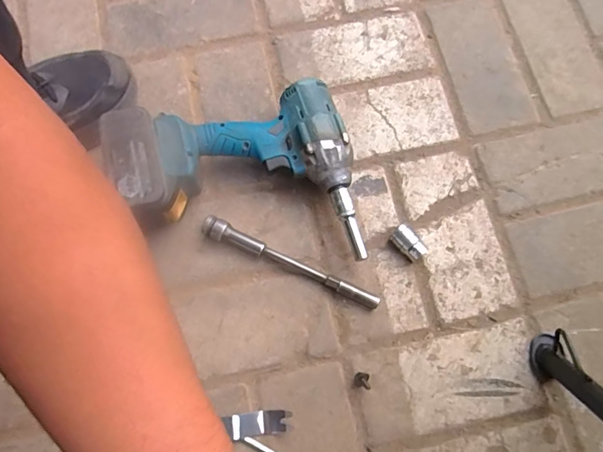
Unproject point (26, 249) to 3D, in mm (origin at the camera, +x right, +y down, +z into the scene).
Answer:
(-100, 9, 164)

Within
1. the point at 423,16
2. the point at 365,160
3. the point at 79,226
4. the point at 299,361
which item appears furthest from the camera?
the point at 423,16

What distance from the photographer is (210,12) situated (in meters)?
0.576

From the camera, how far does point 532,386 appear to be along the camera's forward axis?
1.440 feet

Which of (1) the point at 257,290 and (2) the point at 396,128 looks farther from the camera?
(2) the point at 396,128

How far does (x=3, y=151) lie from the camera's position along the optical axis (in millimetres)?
162

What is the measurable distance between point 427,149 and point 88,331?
1.417 ft

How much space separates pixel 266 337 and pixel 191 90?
0.308m

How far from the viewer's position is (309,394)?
1.458 ft

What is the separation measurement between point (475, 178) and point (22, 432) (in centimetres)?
54.0

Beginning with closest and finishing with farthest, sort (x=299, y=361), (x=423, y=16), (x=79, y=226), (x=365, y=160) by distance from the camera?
1. (x=79, y=226)
2. (x=299, y=361)
3. (x=365, y=160)
4. (x=423, y=16)

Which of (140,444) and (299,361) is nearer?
(140,444)

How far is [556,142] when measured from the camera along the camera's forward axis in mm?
514

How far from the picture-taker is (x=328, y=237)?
1.600ft

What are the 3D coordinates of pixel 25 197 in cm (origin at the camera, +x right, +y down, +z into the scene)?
(-10.0, -1.0, 16.3)

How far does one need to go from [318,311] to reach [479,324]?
17.0 cm

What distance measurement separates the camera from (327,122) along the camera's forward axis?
46.0cm

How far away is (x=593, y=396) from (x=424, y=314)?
6.33 inches

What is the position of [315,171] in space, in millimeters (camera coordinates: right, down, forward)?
(15, -56, 461)

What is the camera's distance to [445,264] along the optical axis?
1.561 ft

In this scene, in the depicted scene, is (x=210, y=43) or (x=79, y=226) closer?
(x=79, y=226)

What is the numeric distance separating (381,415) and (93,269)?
35.3 centimetres

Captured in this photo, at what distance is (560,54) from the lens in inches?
21.69
